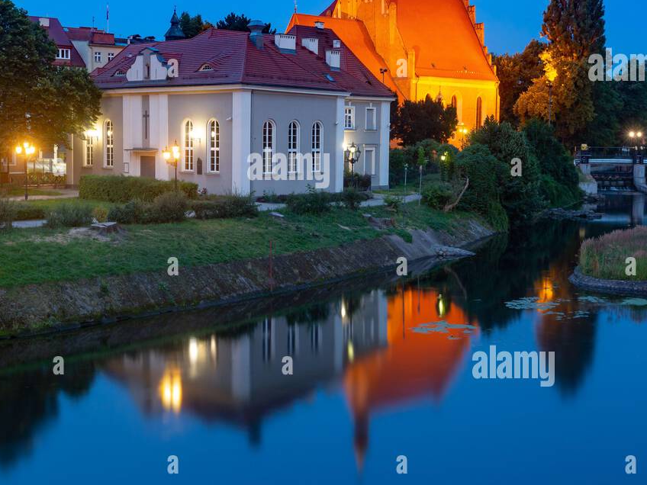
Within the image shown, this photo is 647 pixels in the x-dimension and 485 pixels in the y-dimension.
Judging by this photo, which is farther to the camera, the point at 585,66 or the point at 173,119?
the point at 585,66

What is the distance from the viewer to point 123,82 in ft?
139

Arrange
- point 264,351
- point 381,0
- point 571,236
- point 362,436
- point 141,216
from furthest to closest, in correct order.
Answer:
point 381,0
point 571,236
point 141,216
point 264,351
point 362,436

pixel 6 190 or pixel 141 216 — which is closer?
pixel 141 216

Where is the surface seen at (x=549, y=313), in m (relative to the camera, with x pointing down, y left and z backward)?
(2.22, -7.15, -27.62)

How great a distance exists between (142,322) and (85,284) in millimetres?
2013

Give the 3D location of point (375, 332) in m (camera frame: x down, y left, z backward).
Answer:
(2.60, -1.50, -24.99)

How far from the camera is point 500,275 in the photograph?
35391 mm

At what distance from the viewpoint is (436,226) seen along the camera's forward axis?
43276 millimetres

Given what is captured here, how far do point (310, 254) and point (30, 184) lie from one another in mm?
19602

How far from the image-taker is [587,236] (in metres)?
48.4

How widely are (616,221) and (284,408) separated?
42.2 meters

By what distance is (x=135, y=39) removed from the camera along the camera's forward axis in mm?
74027

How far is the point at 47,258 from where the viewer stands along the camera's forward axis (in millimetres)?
25325

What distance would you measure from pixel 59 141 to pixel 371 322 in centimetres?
2069

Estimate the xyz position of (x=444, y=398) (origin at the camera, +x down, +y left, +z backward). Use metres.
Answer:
(3.36, -2.60, -18.83)

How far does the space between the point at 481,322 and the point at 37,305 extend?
13.0 meters

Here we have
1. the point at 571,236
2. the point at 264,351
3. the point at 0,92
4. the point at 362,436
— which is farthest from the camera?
the point at 571,236

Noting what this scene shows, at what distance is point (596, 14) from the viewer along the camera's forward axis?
7810cm

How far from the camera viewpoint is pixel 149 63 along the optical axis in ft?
136

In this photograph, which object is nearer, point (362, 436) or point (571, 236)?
point (362, 436)

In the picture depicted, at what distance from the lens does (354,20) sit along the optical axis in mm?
69781

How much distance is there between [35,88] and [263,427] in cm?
2600
